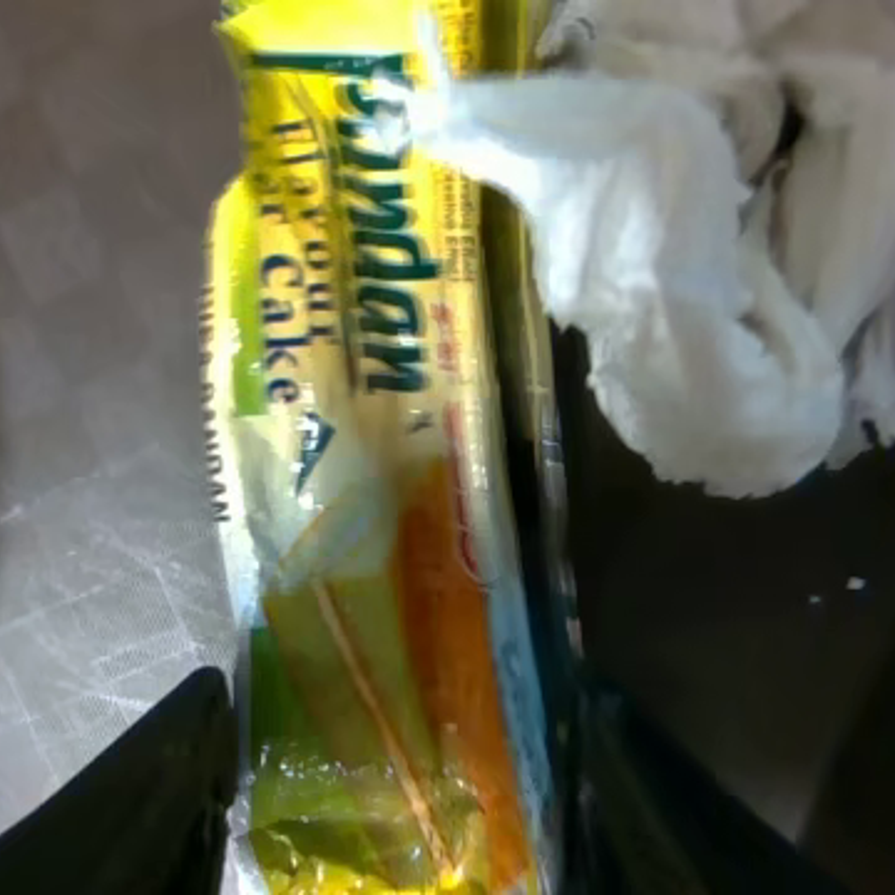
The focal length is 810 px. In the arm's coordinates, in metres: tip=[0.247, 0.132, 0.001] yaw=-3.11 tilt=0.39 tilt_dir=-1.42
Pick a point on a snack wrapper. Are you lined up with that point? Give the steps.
Snack wrapper: pixel (401, 799)
Going straight down, the gripper lands at: (388, 740)
Error right in the picture: about 0.002 m
Error up in the picture: about 0.000 m
Picture right, in the arm's axes = (cos(yaw), sin(yaw)) = (cos(-3.11), sin(-3.11)) = (-1.000, -0.032)
Picture up, in the arm's axes = (-sin(yaw), cos(yaw)) = (0.032, -1.000)
Move = error right * picture right + error up * picture up = 0.002 * (-1.000, -0.032) + 0.000 * (0.032, -1.000) = (-0.002, 0.000) m
Target = tip + move = (0.247, 0.132) + (-0.002, 0.000) = (0.245, 0.132) m
Distance to move = sqrt((-0.002)^2 + 0.000^2) = 0.002 m
Lined up (within 0.02 m)? 0.002 < 0.02, so yes
